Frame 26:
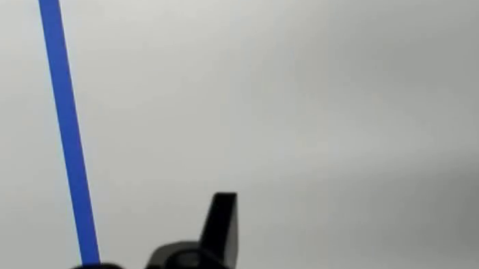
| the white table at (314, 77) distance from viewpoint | 49.8 cm |
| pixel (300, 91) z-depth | 50.4 cm |
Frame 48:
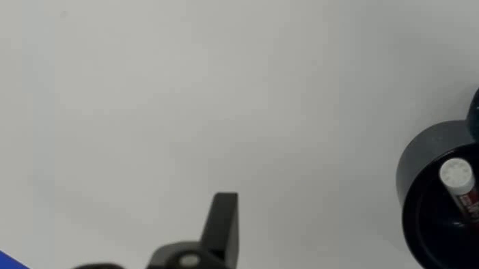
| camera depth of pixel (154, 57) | 42.4 cm |
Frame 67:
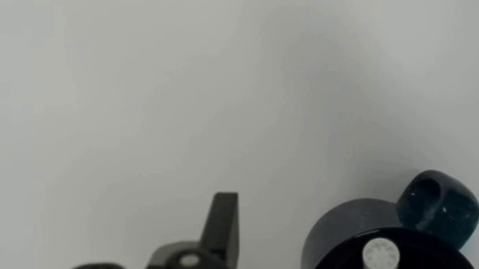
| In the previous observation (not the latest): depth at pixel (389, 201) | 41.1 cm |
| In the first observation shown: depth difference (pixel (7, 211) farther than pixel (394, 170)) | 12.1 cm |
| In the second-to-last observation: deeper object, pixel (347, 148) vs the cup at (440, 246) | pixel (347, 148) |
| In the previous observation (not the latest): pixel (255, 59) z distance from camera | 40.7 cm |
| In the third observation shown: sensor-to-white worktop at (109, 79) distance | 35.9 cm |
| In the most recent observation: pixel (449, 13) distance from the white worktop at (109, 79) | 23.8 cm |
